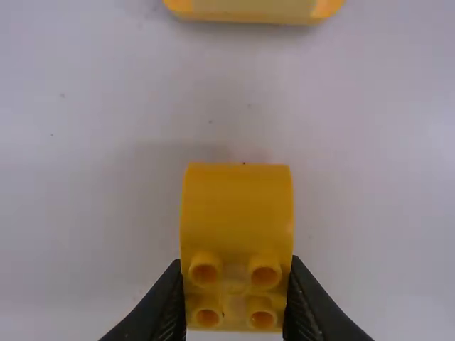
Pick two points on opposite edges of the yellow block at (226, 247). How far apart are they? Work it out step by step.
Actual size: about 3.2 cm
Edges: (180, 246), (293, 249)
Size in the image = sqrt((293 - 180)^2 + (249 - 246)^2) = 113 px
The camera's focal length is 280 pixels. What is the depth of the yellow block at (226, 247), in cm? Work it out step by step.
Distance from the camera = focal length * actual size / size in the image = 280 * 3.2 / 113 = 7.9 cm
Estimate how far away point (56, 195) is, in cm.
11.2
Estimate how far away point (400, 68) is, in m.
0.099
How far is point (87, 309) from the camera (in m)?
0.128
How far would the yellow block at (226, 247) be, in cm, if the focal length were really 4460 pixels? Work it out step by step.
Distance from the camera = focal length * actual size / size in the image = 4460 * 3.2 / 113 = 126.3 cm
